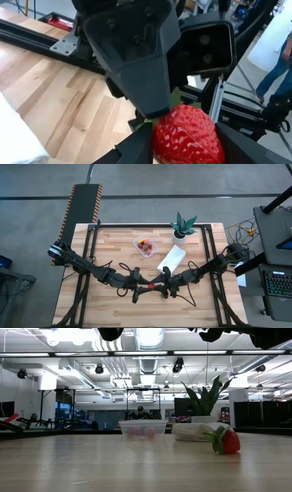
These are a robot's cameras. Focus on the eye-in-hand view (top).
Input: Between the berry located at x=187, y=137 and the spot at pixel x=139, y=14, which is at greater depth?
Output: the spot at pixel x=139, y=14
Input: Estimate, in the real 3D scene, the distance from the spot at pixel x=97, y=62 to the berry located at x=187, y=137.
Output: ~508 millimetres
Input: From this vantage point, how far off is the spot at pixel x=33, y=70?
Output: ~494 millimetres
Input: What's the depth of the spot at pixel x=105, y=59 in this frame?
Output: ~116 millimetres
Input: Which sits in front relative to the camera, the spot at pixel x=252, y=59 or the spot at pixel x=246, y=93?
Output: the spot at pixel x=246, y=93
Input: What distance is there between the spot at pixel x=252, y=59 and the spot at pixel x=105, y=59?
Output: ~4120 millimetres
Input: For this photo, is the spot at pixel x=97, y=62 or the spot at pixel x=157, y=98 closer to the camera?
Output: the spot at pixel x=157, y=98
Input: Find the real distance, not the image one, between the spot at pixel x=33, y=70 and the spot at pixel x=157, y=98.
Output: ~480 millimetres
